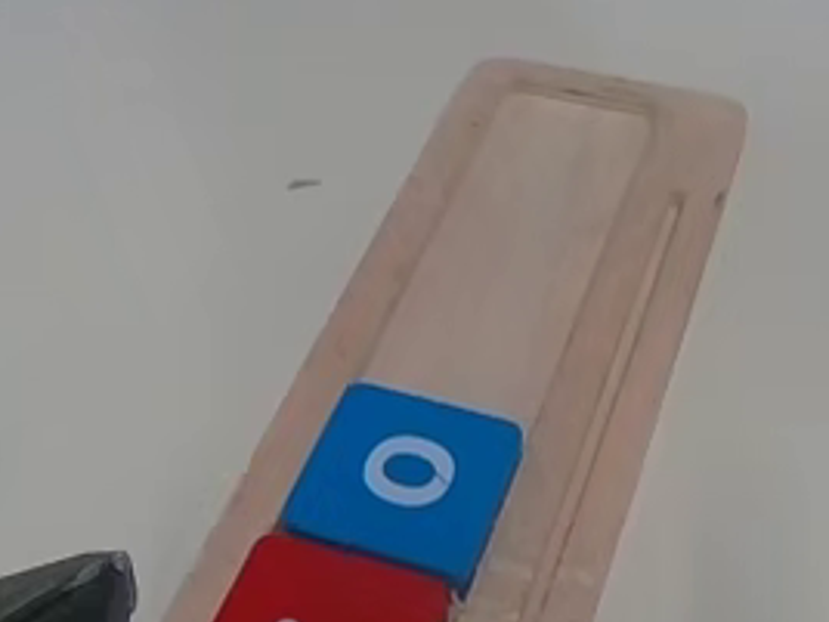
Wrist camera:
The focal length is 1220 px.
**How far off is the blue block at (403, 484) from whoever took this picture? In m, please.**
0.168 m.

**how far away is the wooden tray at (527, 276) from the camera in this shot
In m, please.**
0.201 m.

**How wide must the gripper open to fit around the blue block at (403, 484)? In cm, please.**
2.8 cm.

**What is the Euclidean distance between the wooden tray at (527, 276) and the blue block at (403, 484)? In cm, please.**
5.1 cm.

